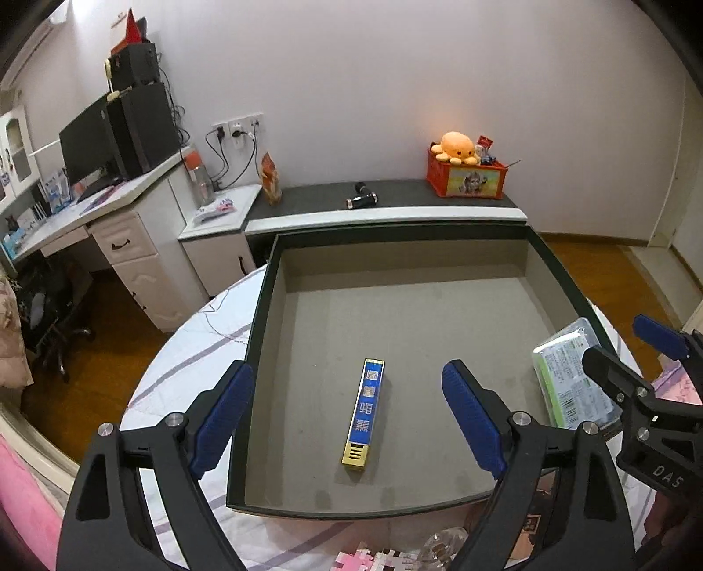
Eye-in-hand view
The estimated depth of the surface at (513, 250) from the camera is 10.5 inches.
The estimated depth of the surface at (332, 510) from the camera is 5.3 inches.
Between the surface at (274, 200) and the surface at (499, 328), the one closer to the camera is the surface at (499, 328).
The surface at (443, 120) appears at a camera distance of 39.9 inches.
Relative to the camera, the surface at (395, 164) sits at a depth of 46.3 inches.
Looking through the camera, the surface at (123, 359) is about 41.3 inches away.
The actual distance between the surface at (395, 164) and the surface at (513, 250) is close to 41.7 inches.
